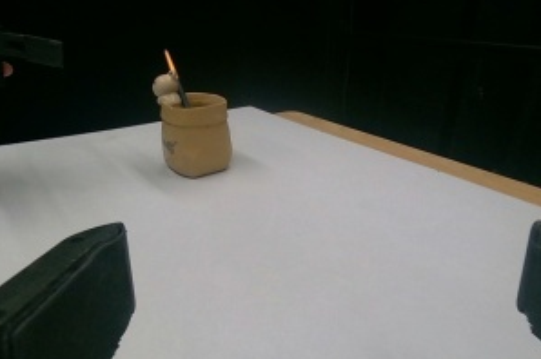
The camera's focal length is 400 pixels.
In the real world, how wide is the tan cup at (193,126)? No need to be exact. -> I'd put it at 0.07 metres.
